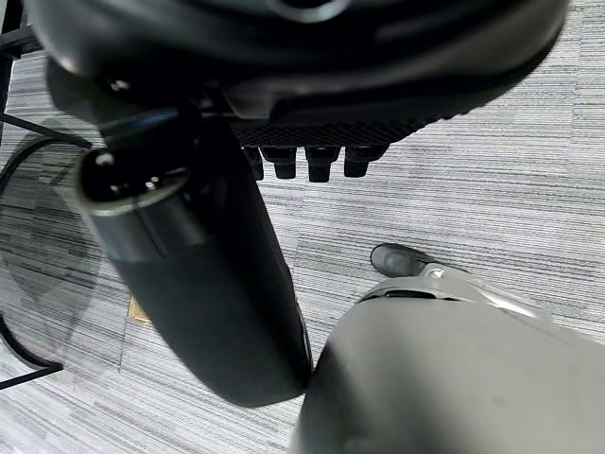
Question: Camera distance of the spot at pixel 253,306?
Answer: The depth is 7.1 centimeters.

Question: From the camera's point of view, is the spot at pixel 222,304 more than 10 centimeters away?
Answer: no

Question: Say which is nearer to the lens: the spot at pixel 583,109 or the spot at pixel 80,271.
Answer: The spot at pixel 583,109, it seems.

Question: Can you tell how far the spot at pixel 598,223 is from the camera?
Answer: It's about 49.5 centimeters away.

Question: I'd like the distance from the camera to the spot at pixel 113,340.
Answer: 81.3 centimeters or so.

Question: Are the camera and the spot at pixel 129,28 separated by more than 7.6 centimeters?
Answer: no

